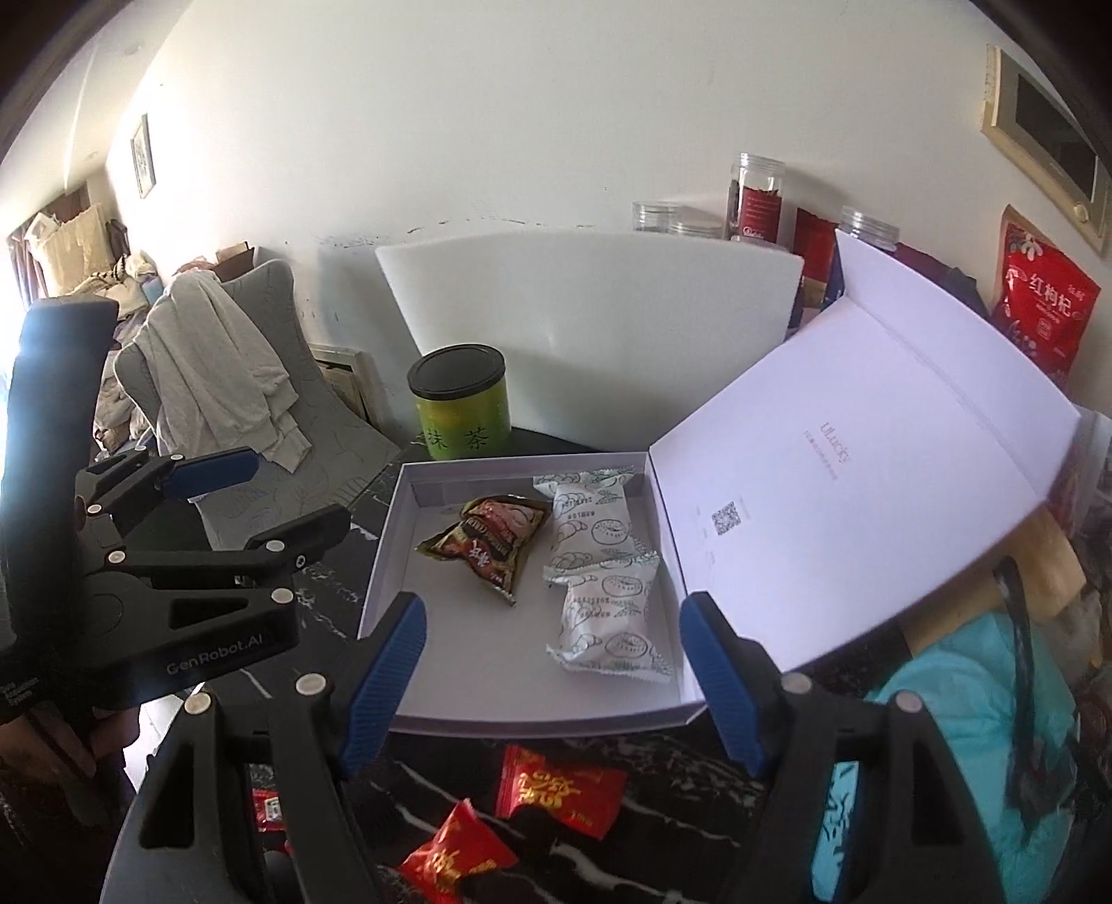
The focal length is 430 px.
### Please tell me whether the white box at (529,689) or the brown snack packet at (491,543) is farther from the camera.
brown snack packet

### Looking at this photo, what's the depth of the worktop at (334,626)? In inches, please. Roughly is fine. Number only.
13

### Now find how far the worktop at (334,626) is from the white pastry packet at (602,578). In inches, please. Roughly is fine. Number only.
9

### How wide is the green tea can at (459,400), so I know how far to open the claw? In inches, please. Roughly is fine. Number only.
3

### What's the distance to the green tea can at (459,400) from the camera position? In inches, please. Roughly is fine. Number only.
13

